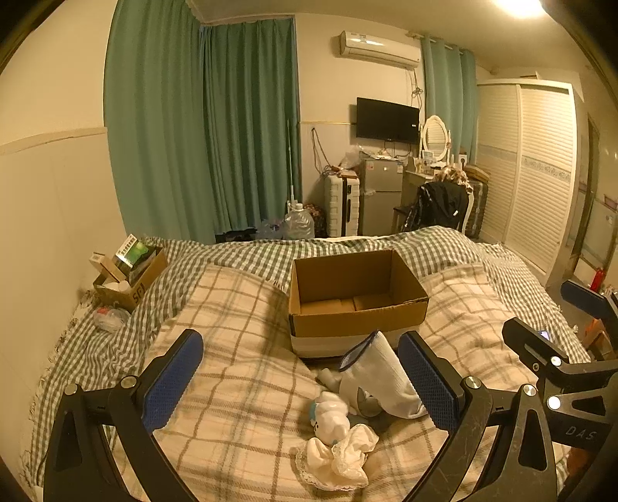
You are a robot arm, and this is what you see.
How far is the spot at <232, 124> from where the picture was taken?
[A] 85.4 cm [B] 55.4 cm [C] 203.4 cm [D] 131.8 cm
C
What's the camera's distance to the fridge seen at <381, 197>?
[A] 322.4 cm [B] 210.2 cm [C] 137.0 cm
B
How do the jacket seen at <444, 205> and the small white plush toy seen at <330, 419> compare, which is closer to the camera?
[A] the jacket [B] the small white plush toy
B
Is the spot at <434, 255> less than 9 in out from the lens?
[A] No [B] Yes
A
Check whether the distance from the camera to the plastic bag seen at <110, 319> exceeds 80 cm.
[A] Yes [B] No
B
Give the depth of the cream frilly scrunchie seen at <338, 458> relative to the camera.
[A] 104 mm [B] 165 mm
B
